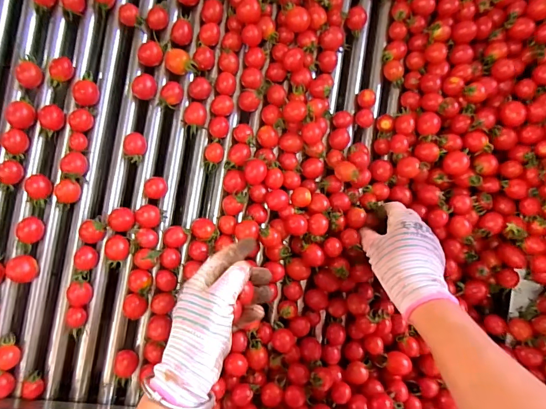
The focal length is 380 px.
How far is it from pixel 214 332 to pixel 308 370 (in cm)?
19.4

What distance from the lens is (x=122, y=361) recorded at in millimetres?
434

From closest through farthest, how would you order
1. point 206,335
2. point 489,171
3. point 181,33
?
point 206,335, point 181,33, point 489,171

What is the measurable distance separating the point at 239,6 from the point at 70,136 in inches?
10.14

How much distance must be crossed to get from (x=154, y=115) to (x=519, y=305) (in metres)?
0.537

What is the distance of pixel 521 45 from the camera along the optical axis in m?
0.540

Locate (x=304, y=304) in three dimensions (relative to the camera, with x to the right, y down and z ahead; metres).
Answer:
(0.041, 0.131, 0.505)

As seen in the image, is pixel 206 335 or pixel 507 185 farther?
pixel 507 185

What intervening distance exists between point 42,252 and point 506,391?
1.581 feet

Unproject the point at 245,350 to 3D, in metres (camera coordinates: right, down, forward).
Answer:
(-0.034, 0.177, 0.463)

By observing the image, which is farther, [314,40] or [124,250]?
[314,40]

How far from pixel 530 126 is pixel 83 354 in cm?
63.3

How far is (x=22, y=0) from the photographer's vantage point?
16.86 inches

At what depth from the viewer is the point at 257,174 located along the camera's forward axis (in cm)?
46.2

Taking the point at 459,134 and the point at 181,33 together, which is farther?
the point at 459,134

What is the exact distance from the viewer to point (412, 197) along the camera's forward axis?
53.1cm

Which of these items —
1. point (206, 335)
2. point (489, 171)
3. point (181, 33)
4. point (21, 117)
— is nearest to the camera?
point (206, 335)

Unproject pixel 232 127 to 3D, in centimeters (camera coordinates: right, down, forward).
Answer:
(-5.3, -9.9, 48.9)

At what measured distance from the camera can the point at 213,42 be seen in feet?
1.551

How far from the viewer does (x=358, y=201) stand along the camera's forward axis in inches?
20.06

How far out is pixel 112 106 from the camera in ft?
1.506

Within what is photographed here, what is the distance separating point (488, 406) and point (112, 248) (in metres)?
0.395

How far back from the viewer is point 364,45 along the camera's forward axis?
53.4 centimetres
